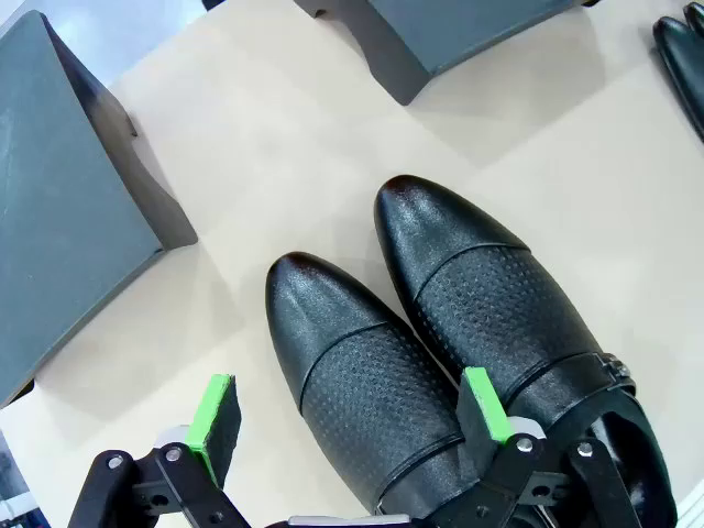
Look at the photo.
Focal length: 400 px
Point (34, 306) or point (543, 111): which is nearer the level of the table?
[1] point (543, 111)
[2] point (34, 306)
1
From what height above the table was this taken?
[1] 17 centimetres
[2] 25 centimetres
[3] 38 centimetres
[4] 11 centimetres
2
